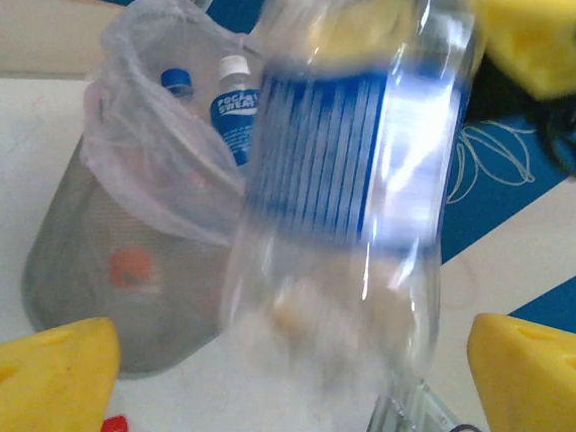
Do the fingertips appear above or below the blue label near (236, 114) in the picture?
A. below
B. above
A. below
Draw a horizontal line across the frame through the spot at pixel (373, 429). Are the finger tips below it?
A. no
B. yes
A. no
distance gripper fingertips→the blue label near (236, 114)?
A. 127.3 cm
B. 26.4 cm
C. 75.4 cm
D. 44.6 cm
B. 26.4 cm
